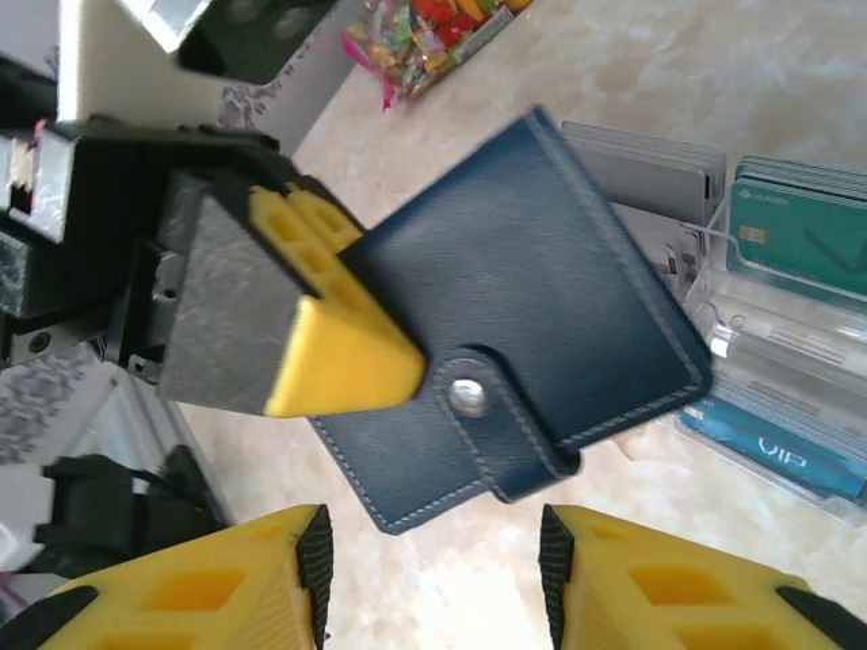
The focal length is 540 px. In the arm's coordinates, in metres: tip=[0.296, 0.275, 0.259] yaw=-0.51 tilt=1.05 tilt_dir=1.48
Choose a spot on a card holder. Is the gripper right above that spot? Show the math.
Card holder: at (556, 339)
Spot straight below the gripper: (712, 571)
Gap right in the image: about 0.015 m, ignoring height (the point only appears left of the landing spot because of the viewpoint)
Gap up in the image: about 0.045 m
Image right, in the arm's axes = (cos(yaw), sin(yaw)) = (cos(-0.51), sin(-0.51)) = (0.873, -0.488)
Image up, in the arm's axes = (-sin(yaw), cos(yaw)) = (0.488, 0.873)
Move = gap right * image right + gap up * image up = 0.015 * (0.873, -0.488) + 0.045 * (0.488, 0.873) = (0.035, 0.032) m
New position = tip + move = (0.296, 0.275) + (0.035, 0.032) = (0.331, 0.307) m
Length of the move = sqrt(0.035^2 + 0.032^2) = 0.047 m
Lined up (within 0.02 m)? 0.047 >= 0.02, so no
